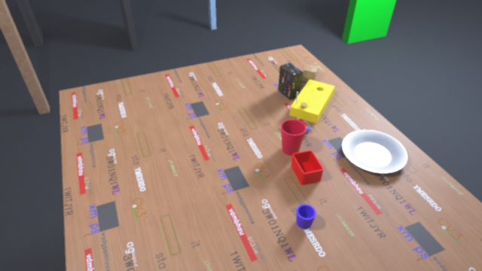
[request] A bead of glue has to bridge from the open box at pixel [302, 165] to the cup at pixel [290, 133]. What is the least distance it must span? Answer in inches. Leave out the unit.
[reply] 1.2
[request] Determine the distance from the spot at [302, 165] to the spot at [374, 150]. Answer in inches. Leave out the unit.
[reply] 9.7
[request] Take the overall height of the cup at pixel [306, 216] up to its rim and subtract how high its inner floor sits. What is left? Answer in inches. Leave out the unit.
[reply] 1.4
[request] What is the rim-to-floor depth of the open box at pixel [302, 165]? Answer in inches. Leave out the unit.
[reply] 1.7
